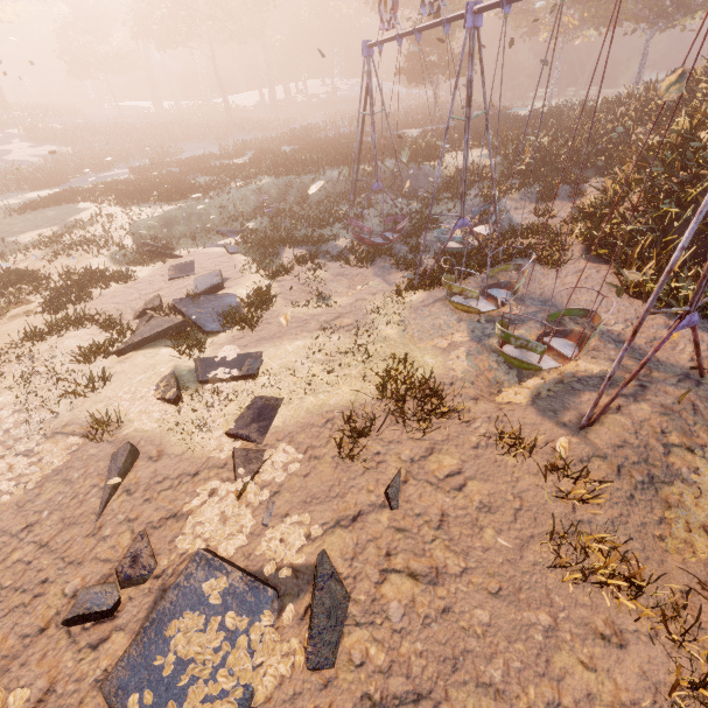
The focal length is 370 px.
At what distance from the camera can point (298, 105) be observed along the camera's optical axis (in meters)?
71.5

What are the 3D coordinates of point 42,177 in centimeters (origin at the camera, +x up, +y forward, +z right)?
(1458, 3095, -2570)

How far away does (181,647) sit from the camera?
4329 millimetres

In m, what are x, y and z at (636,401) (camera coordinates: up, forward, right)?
(-0.86, 6.67, 5.09)

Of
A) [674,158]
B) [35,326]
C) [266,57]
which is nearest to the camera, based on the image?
[35,326]

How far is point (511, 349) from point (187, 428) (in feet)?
21.9

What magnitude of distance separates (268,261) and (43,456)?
342 inches

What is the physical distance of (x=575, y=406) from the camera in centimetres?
687

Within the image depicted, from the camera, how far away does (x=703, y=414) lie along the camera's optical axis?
6.36m

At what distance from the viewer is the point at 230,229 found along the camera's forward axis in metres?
17.5

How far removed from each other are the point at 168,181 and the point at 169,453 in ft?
78.0

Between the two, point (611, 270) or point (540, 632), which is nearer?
point (540, 632)

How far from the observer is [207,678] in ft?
13.5

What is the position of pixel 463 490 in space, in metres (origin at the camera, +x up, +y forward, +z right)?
(-2.04, 5.62, 1.65)

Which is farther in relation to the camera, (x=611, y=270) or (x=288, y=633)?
(x=611, y=270)

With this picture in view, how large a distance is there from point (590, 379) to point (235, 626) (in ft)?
24.8

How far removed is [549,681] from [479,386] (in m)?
4.83

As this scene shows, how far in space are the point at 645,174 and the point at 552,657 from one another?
12785 mm

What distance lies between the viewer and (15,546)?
576cm

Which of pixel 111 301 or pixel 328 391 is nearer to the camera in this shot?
pixel 328 391

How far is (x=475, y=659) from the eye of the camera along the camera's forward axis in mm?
4028

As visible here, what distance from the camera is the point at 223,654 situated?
14.0 feet

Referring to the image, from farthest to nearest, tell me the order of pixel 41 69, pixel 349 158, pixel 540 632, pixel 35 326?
pixel 41 69 > pixel 349 158 > pixel 35 326 > pixel 540 632
